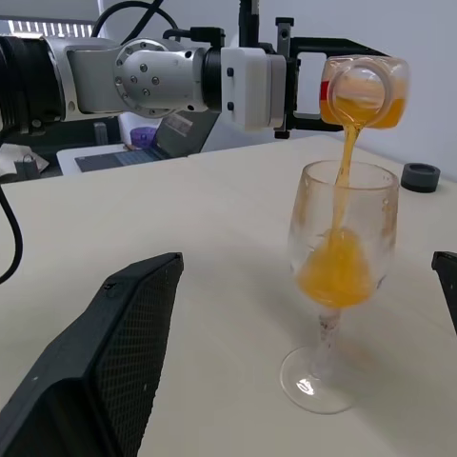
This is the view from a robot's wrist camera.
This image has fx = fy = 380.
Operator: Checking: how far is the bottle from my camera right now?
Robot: roughly 23.5 centimeters
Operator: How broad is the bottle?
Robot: roughly 5.6 centimeters
